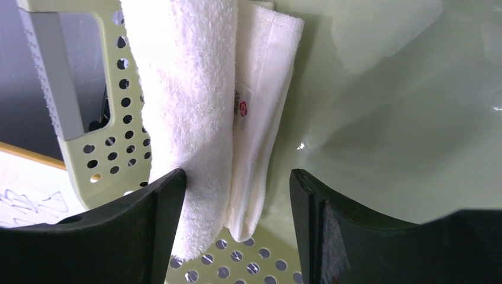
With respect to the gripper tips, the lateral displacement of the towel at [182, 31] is 2 cm left.
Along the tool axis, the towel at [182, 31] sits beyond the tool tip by 2 cm.
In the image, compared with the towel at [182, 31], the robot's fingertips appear lower.
